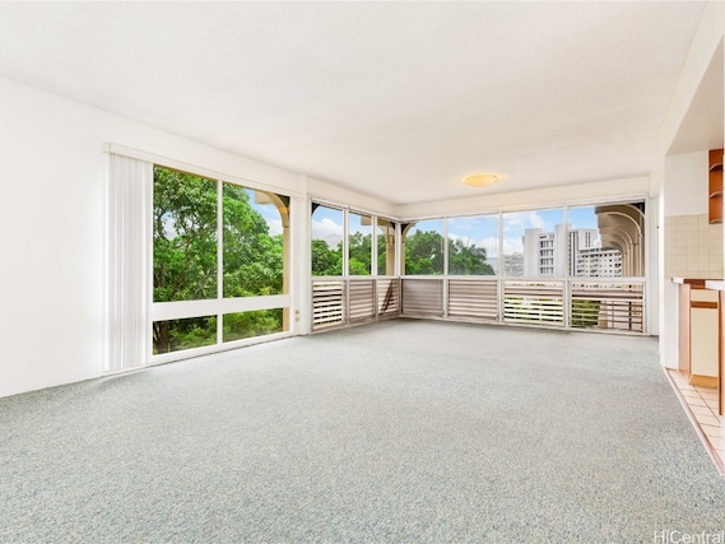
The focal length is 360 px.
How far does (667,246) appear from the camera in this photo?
3678 millimetres

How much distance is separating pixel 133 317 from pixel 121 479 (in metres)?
2.30

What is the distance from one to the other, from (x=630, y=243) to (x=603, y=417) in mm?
4928

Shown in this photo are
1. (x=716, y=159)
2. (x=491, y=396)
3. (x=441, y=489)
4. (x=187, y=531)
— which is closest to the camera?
(x=187, y=531)

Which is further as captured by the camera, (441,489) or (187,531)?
(441,489)

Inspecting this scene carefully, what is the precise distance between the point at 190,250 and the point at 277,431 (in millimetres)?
3465

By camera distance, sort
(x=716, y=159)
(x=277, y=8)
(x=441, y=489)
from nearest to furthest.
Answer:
(x=441, y=489), (x=277, y=8), (x=716, y=159)

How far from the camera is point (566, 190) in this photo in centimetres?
653

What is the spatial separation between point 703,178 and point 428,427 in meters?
3.61

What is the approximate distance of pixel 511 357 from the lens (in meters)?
4.20

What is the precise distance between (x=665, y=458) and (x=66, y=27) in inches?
168

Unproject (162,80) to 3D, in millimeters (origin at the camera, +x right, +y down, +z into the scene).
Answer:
(-1625, -1550, 2899)

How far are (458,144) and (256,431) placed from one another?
3793 mm

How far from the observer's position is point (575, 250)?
6.46 meters

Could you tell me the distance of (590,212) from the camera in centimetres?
643

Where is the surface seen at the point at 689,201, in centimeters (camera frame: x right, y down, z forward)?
(314, -67, 361)

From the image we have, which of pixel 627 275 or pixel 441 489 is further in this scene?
pixel 627 275

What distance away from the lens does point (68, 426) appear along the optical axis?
2240mm

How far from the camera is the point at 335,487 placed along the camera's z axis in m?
1.62

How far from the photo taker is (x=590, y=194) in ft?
20.8

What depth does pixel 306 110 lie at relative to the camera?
3.48 m

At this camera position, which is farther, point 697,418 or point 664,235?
point 664,235

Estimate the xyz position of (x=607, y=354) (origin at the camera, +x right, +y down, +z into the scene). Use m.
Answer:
(2.84, 0.97, 4.35)
